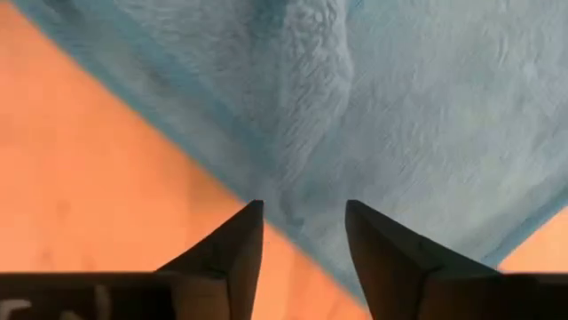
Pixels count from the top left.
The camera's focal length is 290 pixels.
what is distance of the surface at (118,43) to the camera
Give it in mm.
97
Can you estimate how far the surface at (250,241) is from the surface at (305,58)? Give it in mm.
64
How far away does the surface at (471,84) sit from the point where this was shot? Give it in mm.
103
